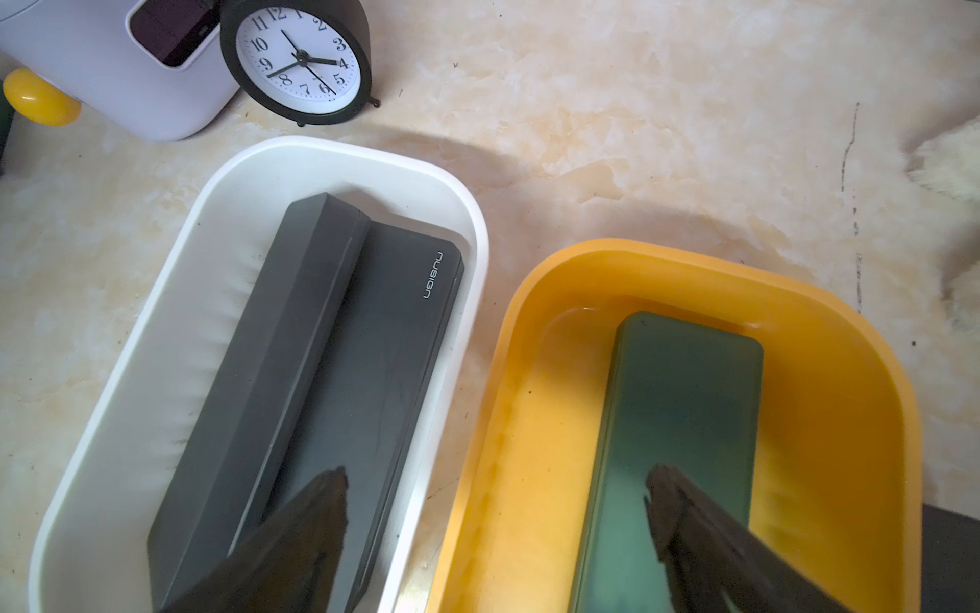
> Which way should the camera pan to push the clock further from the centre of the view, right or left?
right
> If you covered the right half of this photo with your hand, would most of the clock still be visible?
yes
